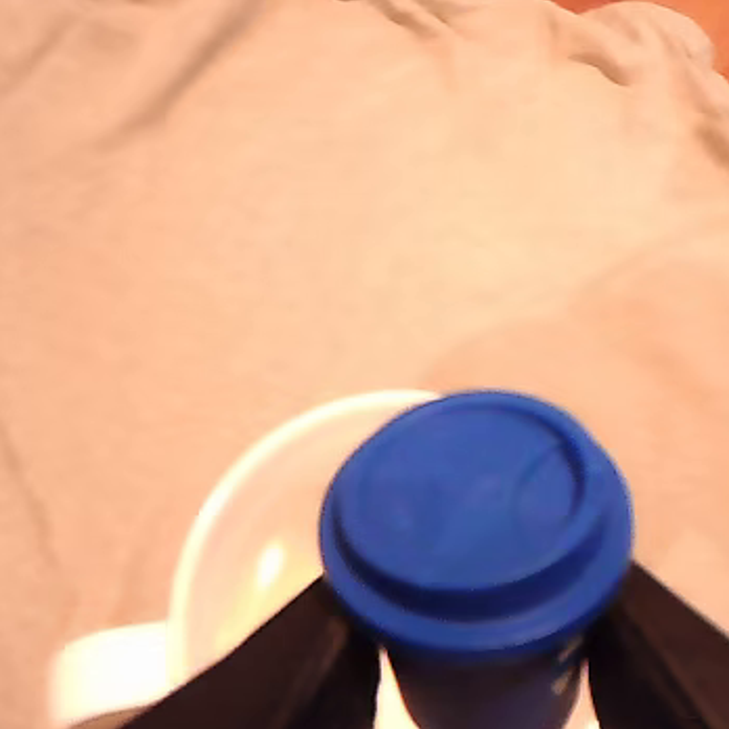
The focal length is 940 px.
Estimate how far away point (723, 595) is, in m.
0.248
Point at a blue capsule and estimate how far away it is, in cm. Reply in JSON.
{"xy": [476, 524], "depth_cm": 10.0}
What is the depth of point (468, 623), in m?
0.095
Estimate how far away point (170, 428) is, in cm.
26.0
